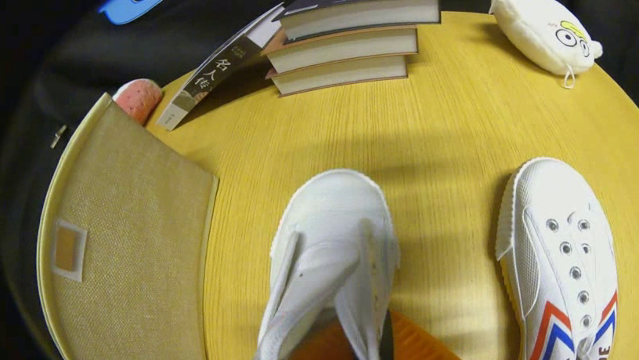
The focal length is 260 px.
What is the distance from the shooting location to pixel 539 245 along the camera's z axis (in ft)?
0.338

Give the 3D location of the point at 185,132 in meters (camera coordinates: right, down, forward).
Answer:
(-0.246, -0.106, 0.417)

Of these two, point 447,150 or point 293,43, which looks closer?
point 447,150

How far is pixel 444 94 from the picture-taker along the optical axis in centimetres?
24.6

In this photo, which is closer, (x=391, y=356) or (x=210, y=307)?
(x=391, y=356)

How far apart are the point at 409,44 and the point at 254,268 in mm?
307

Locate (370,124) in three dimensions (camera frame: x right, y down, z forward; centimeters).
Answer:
(5.0, -6.7, 25.7)

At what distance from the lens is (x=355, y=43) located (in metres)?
0.248

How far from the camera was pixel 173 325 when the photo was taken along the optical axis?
174mm

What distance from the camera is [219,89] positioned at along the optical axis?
1.484ft

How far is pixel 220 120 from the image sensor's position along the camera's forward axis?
379mm

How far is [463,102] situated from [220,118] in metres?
0.343

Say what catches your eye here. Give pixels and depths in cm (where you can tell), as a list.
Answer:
- white plush pouch (546, 30)
- yellow wooden table (449, 119): 22.6 cm
- beige fabric storage box (135, 252)
- white canvas shoe (335, 237)

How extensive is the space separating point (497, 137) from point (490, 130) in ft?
0.037

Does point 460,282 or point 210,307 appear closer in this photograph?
point 460,282

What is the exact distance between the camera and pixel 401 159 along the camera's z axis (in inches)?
8.69

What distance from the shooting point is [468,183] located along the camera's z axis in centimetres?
18.5

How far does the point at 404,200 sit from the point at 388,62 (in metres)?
0.192
